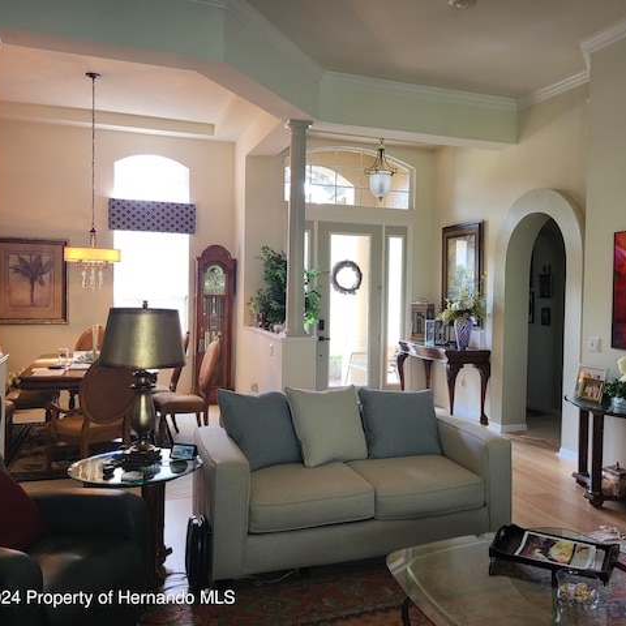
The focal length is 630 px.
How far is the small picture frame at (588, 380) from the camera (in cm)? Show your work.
Edges: (593, 366), (588, 400)
Physical size ~ 25.5 cm
Apparent size = sqrt((593 - 588)**2 + (400 - 366)**2) = 34 px
Distance from the camera = focal length * physical size / apparent size = 630 * 25.5 / 34 = 472.5 cm
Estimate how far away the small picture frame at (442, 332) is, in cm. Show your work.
Edges: (441, 320), (441, 345)
Physical size ~ 29.5 cm
Apparent size = 345 - 320 = 25 px
Distance from the camera = focal length * physical size / apparent size = 630 * 29.5 / 25 = 743.4 cm
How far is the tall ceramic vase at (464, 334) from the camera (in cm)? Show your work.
Edges: (463, 318), (463, 350)
Physical size ~ 34.2 cm
Apparent size = 350 - 318 = 32 px
Distance from the camera = focal length * physical size / apparent size = 630 * 34.2 / 32 = 673.3 cm
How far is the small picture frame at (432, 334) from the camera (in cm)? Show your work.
Edges: (432, 319), (431, 346)
Physical size ~ 32.2 cm
Apparent size = sqrt((432 - 431)**2 + (346 - 319)**2) = 27 px
Distance from the camera = focal length * physical size / apparent size = 630 * 32.2 / 27 = 751.3 cm
